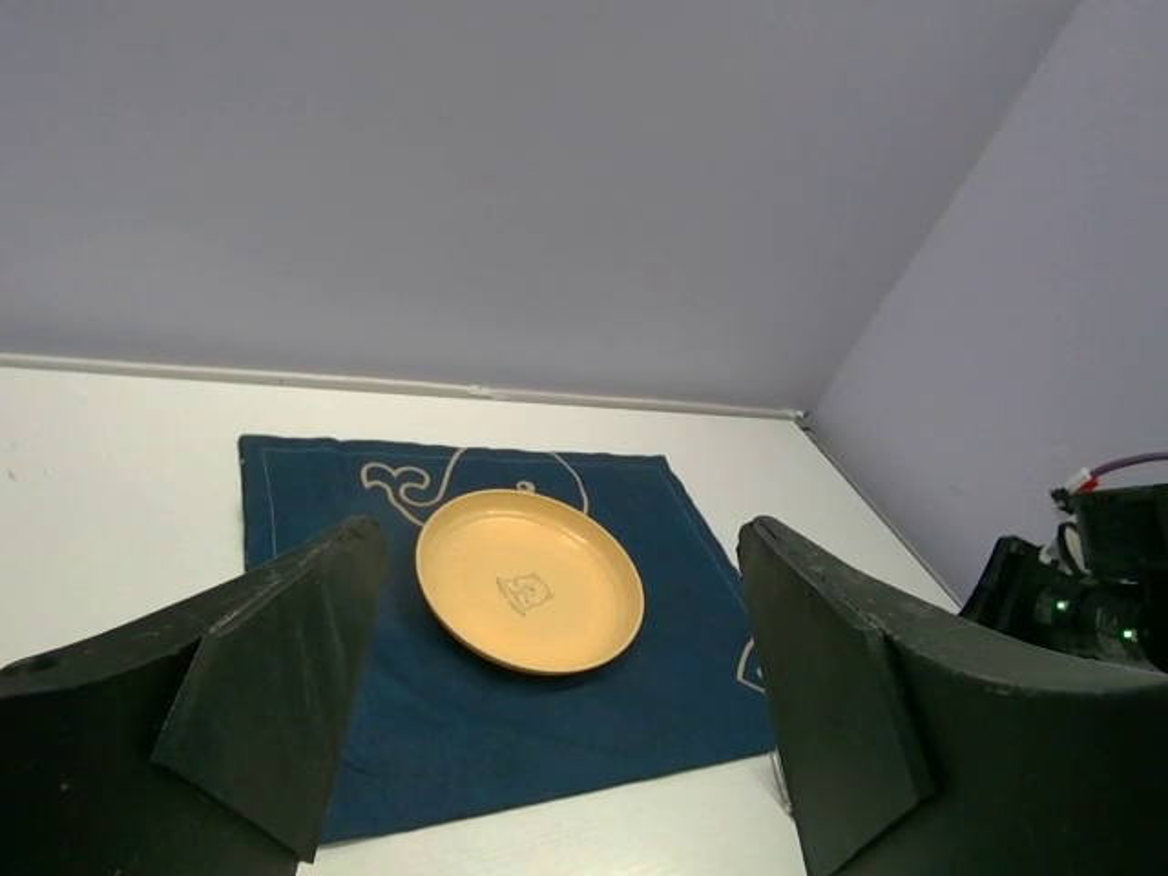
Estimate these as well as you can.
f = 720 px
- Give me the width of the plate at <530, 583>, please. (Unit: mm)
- Around 198 mm, I'd say.
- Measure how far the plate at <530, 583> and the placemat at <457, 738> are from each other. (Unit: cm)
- Estimated: 16.0 cm.
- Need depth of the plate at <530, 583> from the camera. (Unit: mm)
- Estimated at 619 mm.
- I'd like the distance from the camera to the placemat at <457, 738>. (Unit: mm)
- Estimated at 487 mm.
